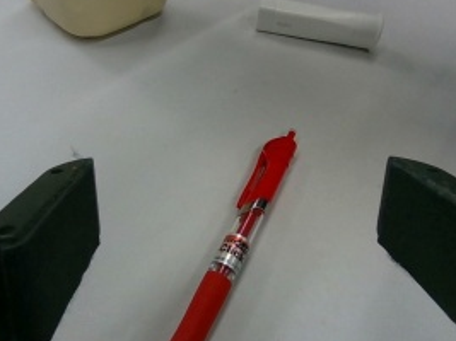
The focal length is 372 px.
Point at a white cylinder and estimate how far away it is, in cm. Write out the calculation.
Position in the image: (321, 19)
Edge pixels: (258, 13), (380, 33)
Size in the image = sqrt((380 - 258)^2 + (33 - 13)^2) = 124 px
Actual size: about 8.8 cm
Depth = focal length * actual size / size in the image = 372 * 8.8 / 124 = 26.4 cm
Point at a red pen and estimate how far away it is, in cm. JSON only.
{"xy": [241, 238], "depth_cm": 16.0}
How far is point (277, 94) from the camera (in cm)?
23.8
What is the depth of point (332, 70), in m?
0.261
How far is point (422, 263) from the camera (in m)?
0.084
